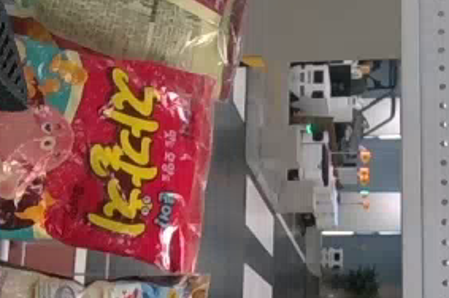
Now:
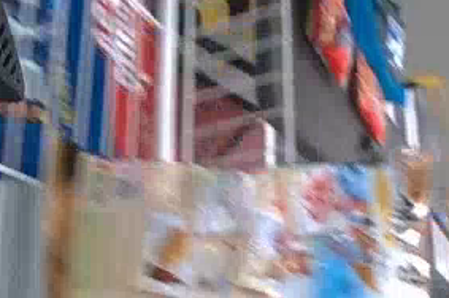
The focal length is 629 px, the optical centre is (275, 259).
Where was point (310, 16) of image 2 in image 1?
hidden
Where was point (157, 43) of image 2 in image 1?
hidden
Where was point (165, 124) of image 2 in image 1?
hidden
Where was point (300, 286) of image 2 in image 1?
out of view
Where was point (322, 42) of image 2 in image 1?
hidden
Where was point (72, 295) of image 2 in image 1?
out of view
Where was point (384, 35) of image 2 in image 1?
hidden
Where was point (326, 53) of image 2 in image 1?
hidden
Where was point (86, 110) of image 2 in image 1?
out of view
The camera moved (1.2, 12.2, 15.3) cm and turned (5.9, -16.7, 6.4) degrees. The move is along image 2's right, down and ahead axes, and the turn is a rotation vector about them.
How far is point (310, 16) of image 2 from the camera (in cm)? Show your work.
In image 1: hidden, so can't triangulate
Depth: about 126.3 cm
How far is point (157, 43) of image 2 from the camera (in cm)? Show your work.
In image 1: hidden, so can't triangulate
Depth: about 46.2 cm
